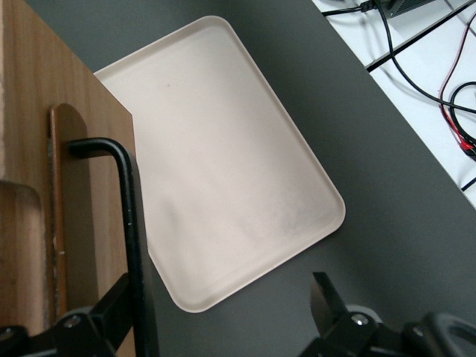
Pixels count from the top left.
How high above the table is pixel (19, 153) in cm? 29.1
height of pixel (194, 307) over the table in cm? 0.0
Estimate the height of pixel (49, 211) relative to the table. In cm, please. 27.6
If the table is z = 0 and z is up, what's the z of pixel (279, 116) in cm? 0.0
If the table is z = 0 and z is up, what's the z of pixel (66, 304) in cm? 27.6
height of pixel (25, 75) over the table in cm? 28.7
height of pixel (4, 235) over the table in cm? 28.1
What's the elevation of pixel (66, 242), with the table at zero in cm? 27.2
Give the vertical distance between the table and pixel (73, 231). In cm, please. 26.5
